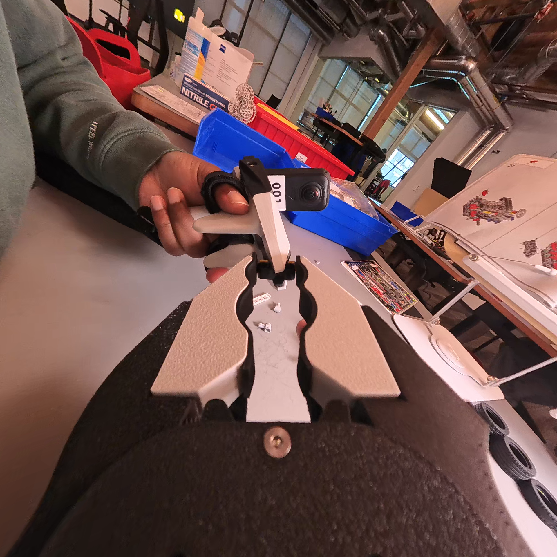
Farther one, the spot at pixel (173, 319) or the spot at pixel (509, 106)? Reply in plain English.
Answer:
Of the spot at pixel (173, 319) and the spot at pixel (509, 106), the one with the larger depth is the spot at pixel (509, 106).
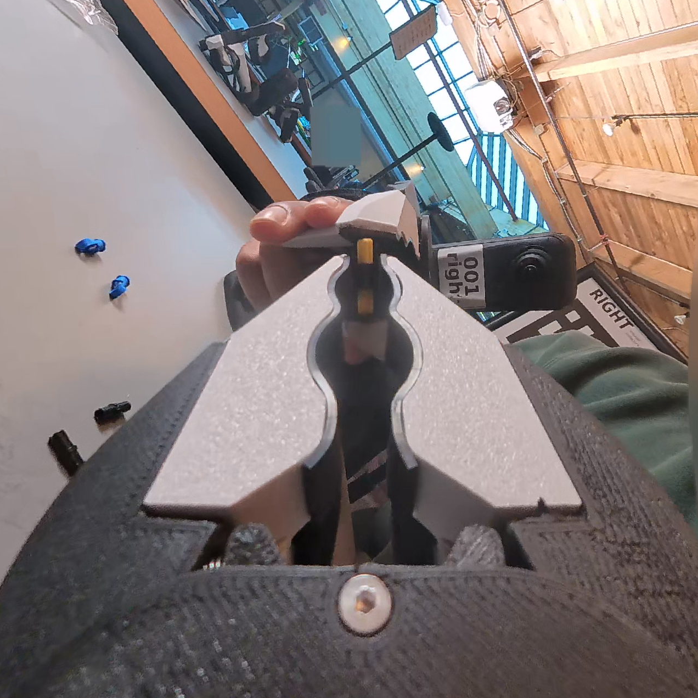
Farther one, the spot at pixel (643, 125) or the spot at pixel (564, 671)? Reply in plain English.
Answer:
Of the spot at pixel (643, 125) and the spot at pixel (564, 671), the one with the larger depth is the spot at pixel (643, 125).
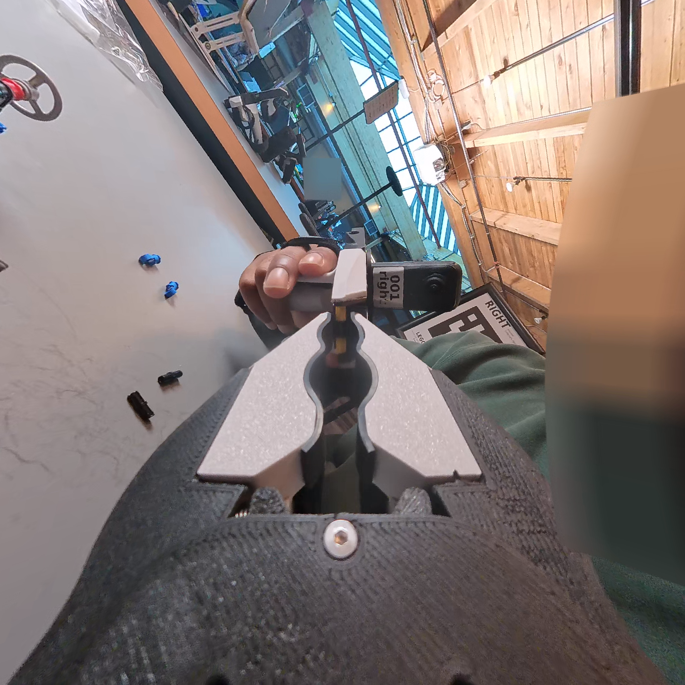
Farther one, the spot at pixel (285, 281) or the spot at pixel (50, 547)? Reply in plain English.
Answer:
Of the spot at pixel (285, 281) and the spot at pixel (50, 547), the one with the larger depth is the spot at pixel (285, 281).
